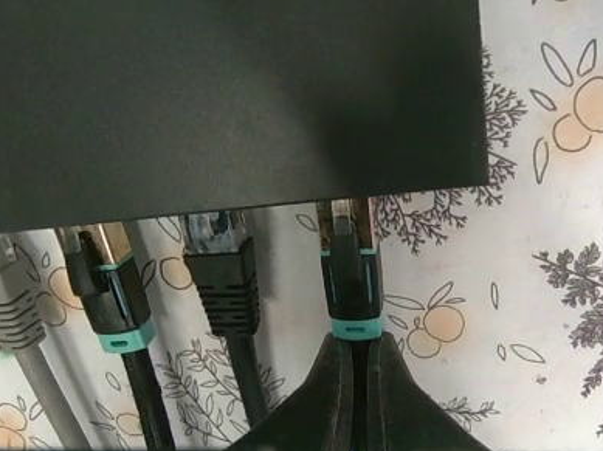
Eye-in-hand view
[INFO] the point at (498, 199) vs the point at (103, 27) closest: the point at (103, 27)
[INFO] viewer distance to the point at (577, 278): 0.13 metres
[INFO] d(the point at (456, 380), the point at (498, 199)): 0.05 metres
[INFO] camera-to-point at (456, 380) distance: 0.15 metres
